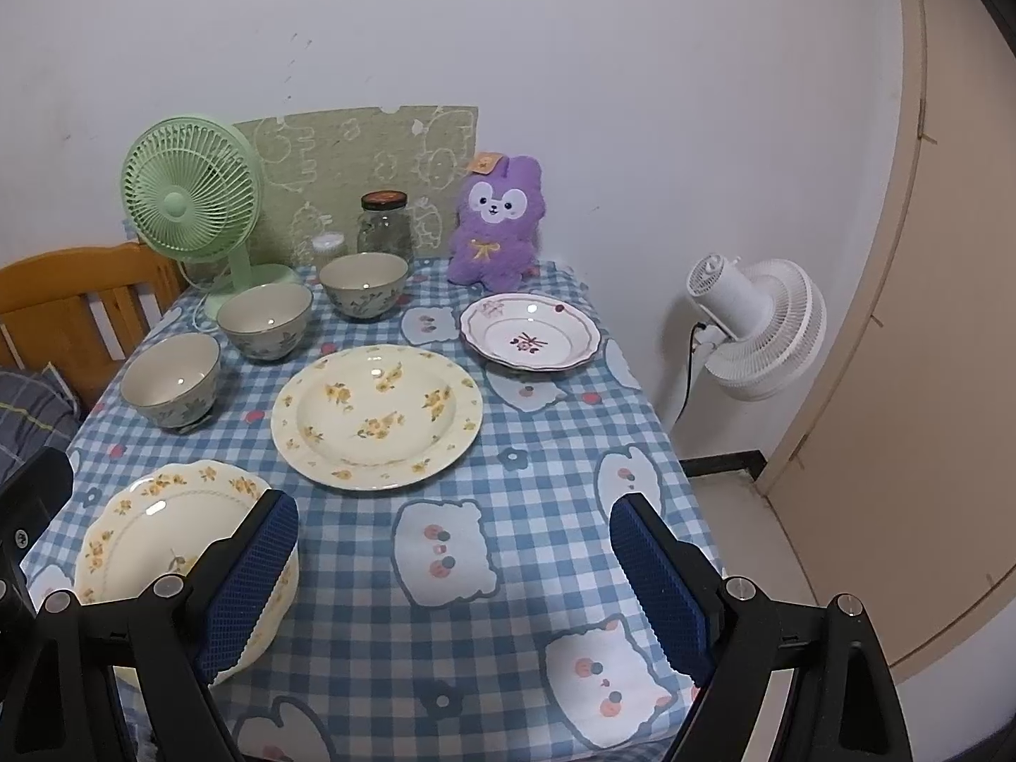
(1) Compare the white fan at pixel (766, 312) with the green desk fan at pixel (190, 172): which one is closer to the camera? Reply in plain English.
Solution: The green desk fan is closer.
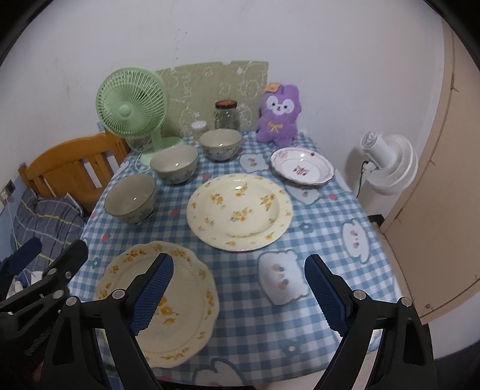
(2) Compare the round flowered deep plate at pixel (239, 211) with the small pink-patterned plate at pixel (300, 165): which one is closer to the camera? Reply in plain English.
Solution: The round flowered deep plate is closer.
